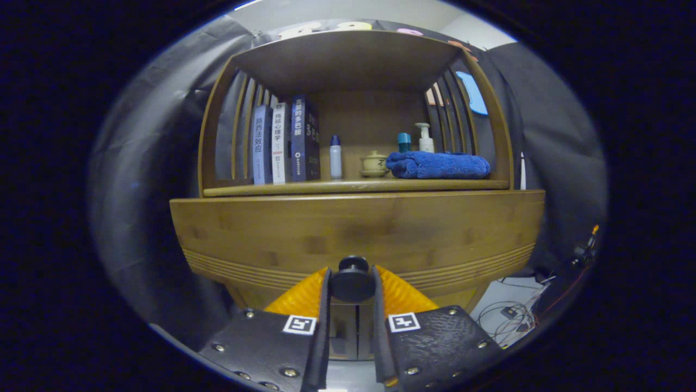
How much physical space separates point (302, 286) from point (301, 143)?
383mm

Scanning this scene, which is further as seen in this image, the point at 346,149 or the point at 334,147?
the point at 346,149

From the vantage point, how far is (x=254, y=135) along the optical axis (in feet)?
1.262

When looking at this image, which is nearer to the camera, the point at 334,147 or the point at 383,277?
the point at 383,277

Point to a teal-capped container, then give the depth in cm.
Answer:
(404, 142), 46.1 cm

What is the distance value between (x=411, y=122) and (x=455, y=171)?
14.44 inches

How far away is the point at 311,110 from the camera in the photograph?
0.439 meters

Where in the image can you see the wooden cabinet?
(217, 136)

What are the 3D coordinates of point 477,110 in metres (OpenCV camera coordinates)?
(0.576, -0.488, 0.549)

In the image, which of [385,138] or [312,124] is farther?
[385,138]

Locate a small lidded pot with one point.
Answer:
[374,163]

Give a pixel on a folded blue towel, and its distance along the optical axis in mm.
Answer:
(438,165), 265 mm

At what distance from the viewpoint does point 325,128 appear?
0.538 m

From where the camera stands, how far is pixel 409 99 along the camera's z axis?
0.511 m

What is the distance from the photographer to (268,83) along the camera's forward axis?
37.9 centimetres

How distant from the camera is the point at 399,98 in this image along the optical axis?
512 mm

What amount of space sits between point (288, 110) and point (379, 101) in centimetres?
31.7

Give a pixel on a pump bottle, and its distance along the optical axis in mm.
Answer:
(424, 138), 467 mm

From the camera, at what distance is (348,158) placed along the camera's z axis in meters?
0.552

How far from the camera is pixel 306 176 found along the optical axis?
42.1 cm

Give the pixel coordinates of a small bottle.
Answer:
[335,157]

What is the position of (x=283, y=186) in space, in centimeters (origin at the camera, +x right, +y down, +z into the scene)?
(-9.4, -2.6, 23.4)
